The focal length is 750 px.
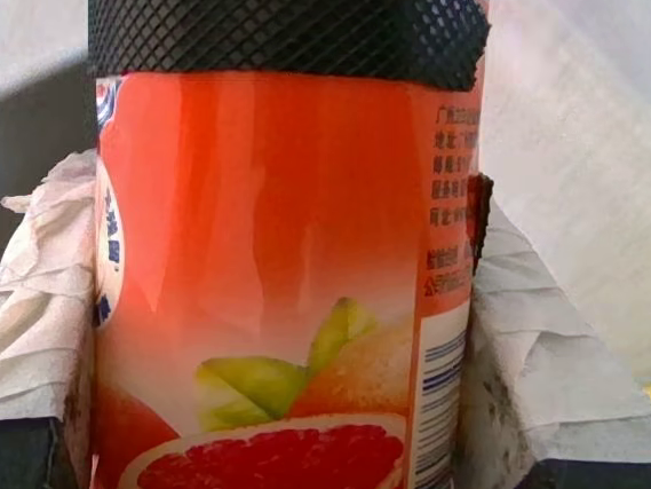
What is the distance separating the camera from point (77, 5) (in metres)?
0.49

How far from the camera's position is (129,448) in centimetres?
9.5

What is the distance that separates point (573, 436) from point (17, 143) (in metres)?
0.50

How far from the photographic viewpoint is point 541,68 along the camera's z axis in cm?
53.8

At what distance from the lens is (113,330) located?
0.09m

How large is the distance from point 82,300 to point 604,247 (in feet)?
1.47

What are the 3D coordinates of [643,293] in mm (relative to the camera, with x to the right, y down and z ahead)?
(185, 29, 482)

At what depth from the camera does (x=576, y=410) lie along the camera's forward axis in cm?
9.4

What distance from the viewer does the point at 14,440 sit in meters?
0.08

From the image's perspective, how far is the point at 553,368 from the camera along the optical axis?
0.10 m

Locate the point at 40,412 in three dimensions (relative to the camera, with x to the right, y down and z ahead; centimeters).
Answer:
(-3.2, 1.9, 8.1)

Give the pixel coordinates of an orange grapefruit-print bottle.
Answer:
[278, 249]

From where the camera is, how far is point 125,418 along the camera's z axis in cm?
9.4

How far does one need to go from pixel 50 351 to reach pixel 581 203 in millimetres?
466
